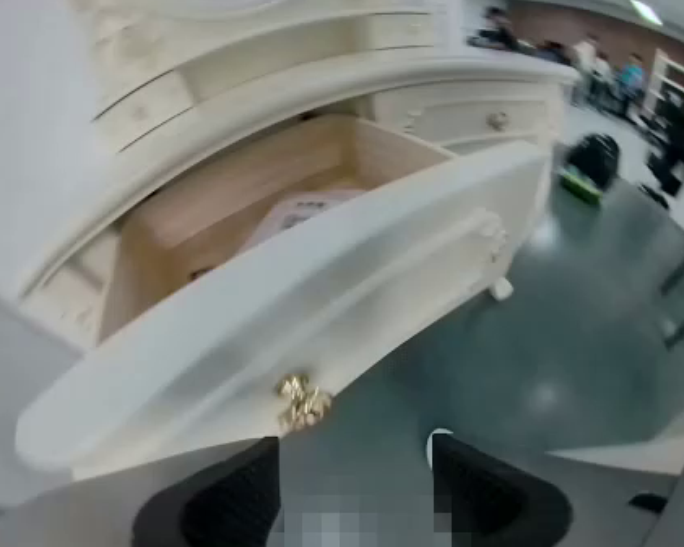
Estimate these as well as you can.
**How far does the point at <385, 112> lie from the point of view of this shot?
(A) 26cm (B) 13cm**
(A)

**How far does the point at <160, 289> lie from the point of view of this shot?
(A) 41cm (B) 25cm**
(B)

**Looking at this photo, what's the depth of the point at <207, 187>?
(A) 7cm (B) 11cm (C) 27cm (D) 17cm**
(C)

